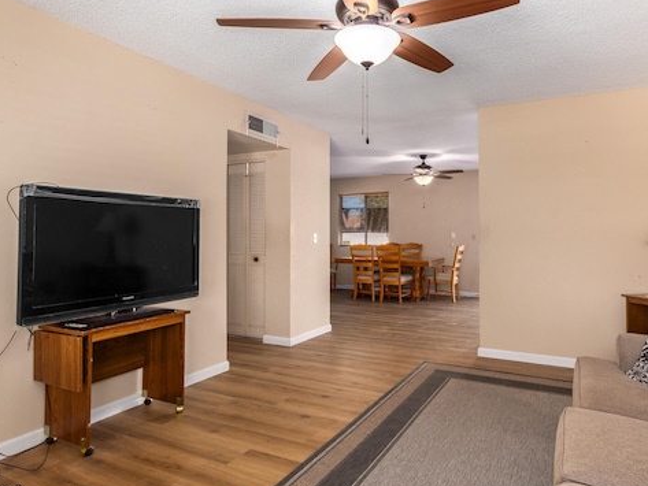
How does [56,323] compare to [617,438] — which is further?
[56,323]

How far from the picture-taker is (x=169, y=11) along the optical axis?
2421 millimetres

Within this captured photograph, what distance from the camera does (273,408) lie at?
2.97m

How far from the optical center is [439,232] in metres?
8.36

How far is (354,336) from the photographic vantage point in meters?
4.96

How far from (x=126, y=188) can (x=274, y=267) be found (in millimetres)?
1991

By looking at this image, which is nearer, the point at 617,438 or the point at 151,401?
the point at 617,438

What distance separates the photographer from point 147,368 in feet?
10.2

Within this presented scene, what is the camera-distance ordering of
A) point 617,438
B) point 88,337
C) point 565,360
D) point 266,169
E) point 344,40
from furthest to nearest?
point 266,169
point 565,360
point 88,337
point 344,40
point 617,438

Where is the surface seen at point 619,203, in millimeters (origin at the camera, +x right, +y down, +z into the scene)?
(2511, -336, 3434)

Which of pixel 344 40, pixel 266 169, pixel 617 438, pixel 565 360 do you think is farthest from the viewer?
pixel 266 169

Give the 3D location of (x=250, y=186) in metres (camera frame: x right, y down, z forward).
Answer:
(-0.80, -0.63, 4.86)

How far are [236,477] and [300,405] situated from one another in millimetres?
879

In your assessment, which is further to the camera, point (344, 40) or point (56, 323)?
point (56, 323)

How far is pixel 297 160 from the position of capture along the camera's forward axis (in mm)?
4694

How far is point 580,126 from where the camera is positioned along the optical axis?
356 cm

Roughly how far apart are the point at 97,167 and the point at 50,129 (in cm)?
33

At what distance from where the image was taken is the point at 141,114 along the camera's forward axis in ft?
10.1

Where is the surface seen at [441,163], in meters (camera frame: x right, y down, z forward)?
(2.02, -1.36, 7.17)

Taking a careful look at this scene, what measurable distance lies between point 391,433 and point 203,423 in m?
1.15

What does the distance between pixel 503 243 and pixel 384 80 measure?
74.0 inches

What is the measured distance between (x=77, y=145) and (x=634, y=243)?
13.6ft

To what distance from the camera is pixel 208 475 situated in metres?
2.17
